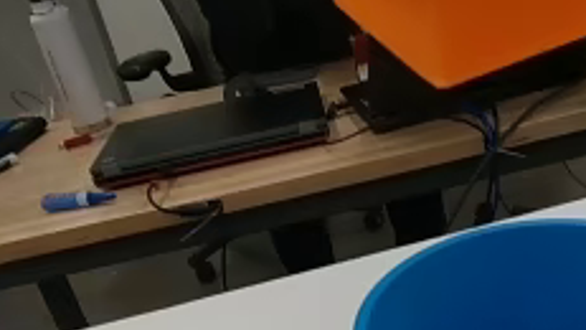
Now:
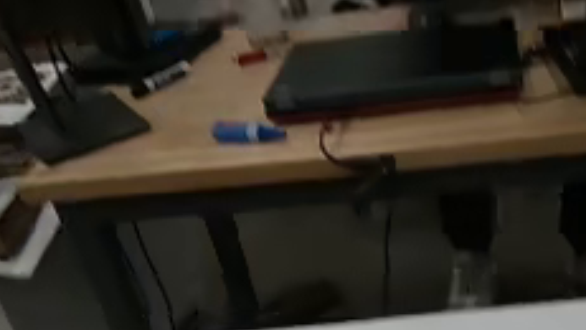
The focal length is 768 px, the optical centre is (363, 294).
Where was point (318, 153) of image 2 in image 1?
[148, 207]
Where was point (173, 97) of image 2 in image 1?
[2, 185]
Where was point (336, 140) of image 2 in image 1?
[164, 195]
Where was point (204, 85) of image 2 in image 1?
[32, 170]
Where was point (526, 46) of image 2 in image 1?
[330, 103]
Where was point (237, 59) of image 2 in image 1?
[64, 145]
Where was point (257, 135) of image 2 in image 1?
[87, 201]
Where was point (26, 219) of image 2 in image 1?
out of view
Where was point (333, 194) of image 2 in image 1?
[169, 245]
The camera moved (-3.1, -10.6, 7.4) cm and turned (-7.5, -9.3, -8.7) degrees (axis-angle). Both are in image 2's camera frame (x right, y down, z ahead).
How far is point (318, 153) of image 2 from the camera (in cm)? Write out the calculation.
Match in image 1: (148, 207)
Lens distortion: small
Corrected for the turn = (148, 207) rotated by (7.5, 9.3, 8.7) degrees = (297, 85)
Parallax in y = 85 − 153 = -68 px
Pixels from centre = 85 − 294 = -209 px
Depth = (focal length × move down − pixels from centre × move ahead) ÷ parallax = (768 × (-10.6) − (-209) × 7.4) ÷ (-68) = (-8140.8 − (-1546.6)) ÷ (-68) = -6594.2 ÷ (-68) = 97.0 cm
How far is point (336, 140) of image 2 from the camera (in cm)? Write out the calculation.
Match in image 1: (164, 195)
Lens distortion: small
Corrected for the turn = (164, 195) rotated by (7.5, 9.3, 8.7) degrees = (314, 75)
Parallax in y = 75 − 140 = -65 px
Pixels from centre = 75 − 294 = -219 px
Depth = (focal length × move down − pixels from centre × move ahead) ÷ parallax = (768 × (-10.6) − (-219) × 7.4) ÷ (-65) = (-8140.8 − (-1620.6)) ÷ (-65) = -6520.2 ÷ (-65) = 100.3 cm
